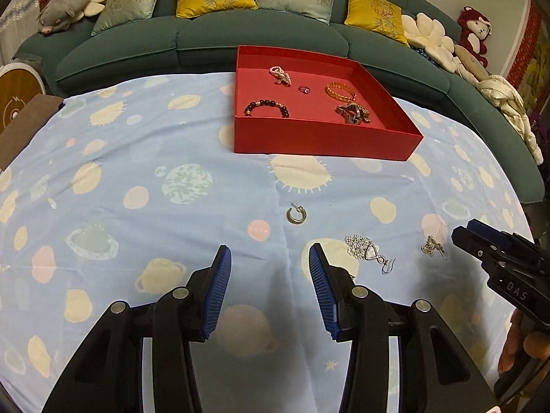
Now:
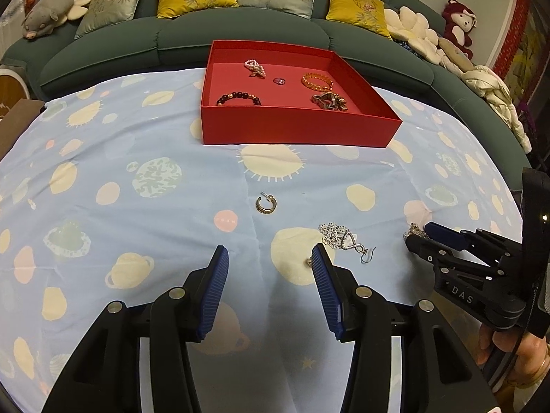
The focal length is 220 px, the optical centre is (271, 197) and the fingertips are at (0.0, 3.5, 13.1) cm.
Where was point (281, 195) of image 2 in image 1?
[309, 206]
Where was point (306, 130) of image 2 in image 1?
[333, 143]
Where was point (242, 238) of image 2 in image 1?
[274, 247]
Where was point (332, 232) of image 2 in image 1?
[357, 244]
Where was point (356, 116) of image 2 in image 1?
[380, 131]
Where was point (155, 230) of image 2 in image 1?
[186, 236]
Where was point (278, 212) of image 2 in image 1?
[308, 223]
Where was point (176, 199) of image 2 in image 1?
[208, 206]
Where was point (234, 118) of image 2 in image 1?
[265, 129]
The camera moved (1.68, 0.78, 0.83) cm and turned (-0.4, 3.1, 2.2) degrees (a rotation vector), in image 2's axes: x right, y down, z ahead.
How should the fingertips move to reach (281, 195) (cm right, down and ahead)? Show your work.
Match in image 1: (309, 206)
Lens distortion: too large to triangulate
Estimated depth ≈ 20.0 cm
Right of the camera = (x - centre x) * depth / focal length = (281 - 271) * 20.0 / 220 = 0.9 cm
Down from the camera = (y - centre y) * depth / focal length = (195 - 197) * 20.0 / 220 = -0.2 cm
From the fingertips = (right, down, depth) - fingertips = (0.9, -0.2, 20.0) - (0.0, 3.5, 13.1) = (0.9, -3.7, 6.9) cm
If I closed now, would that point be between the fingertips? no
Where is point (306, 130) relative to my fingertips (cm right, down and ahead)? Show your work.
Match in image 1: (333, 143)
Lens distortion: too large to triangulate
Estimated depth ≈ 22.6 cm
Right of the camera ≈ 3.7 cm
Down from the camera ≈ -7.1 cm
From the fingertips = (right, down, depth) - fingertips = (3.7, -7.1, 22.6) - (0.0, 3.5, 13.1) = (3.7, -10.6, 9.5) cm
If I closed now, would that point be between the fingertips? no
